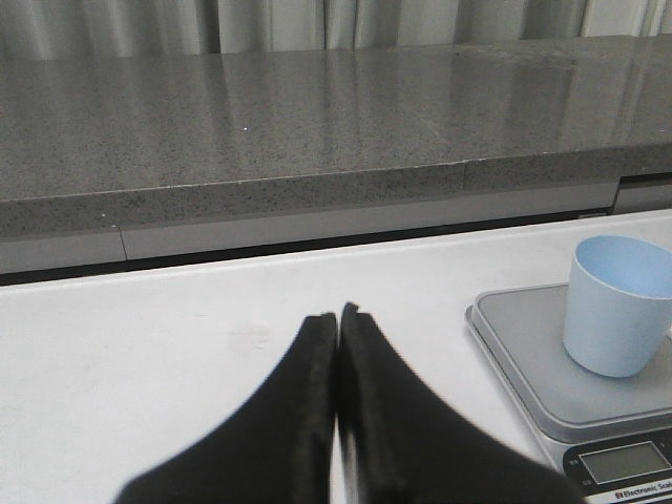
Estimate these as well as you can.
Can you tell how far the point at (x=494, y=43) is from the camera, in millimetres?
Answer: 1128
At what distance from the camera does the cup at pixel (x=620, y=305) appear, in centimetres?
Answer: 33.3
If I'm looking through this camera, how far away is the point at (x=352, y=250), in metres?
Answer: 0.587
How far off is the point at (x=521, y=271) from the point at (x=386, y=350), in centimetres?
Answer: 49.1
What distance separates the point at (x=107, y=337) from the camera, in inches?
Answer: 18.4
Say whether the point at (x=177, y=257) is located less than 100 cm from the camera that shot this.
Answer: Yes.
